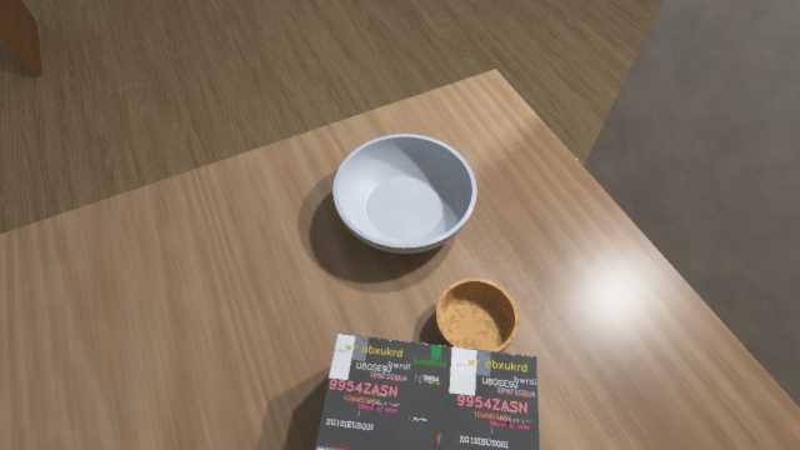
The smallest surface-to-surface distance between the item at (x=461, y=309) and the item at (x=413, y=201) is 3.2 centimeters.
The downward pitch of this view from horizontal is 57 deg.
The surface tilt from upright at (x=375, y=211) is 90 deg.
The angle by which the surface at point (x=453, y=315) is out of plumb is 90 deg.
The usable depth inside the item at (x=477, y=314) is 1.6 centimeters.
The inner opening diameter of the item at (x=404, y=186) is 11.2 centimeters.
